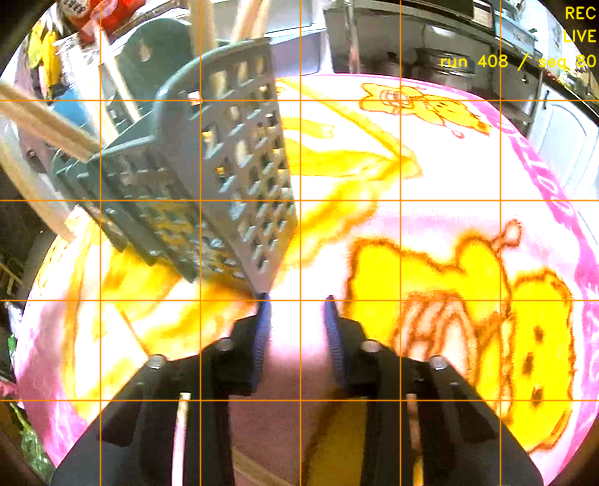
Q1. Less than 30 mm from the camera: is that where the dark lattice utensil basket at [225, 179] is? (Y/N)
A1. N

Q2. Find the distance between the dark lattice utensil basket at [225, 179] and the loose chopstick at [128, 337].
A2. about 135 mm

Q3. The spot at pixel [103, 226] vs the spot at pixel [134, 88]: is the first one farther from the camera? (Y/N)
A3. Y

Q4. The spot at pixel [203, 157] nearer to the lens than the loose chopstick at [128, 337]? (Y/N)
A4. Y

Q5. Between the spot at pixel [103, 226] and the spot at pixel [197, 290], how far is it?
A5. about 114 mm

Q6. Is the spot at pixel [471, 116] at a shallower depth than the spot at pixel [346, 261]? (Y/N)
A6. N

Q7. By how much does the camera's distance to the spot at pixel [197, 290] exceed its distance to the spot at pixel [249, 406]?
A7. about 46 mm

